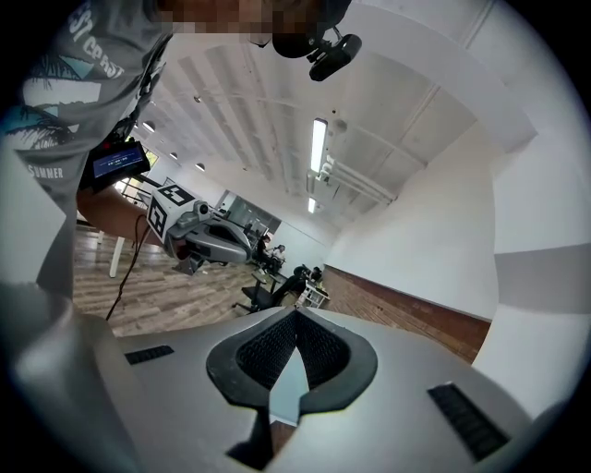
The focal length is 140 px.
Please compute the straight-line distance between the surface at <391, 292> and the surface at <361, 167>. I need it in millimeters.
2181 millimeters
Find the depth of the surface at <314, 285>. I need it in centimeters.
312.3 centimeters
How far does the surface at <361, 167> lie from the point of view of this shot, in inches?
90.8 inches
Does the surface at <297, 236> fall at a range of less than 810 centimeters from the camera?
yep
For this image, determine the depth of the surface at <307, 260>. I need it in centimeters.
500.8 centimeters
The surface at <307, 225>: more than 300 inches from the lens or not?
nope
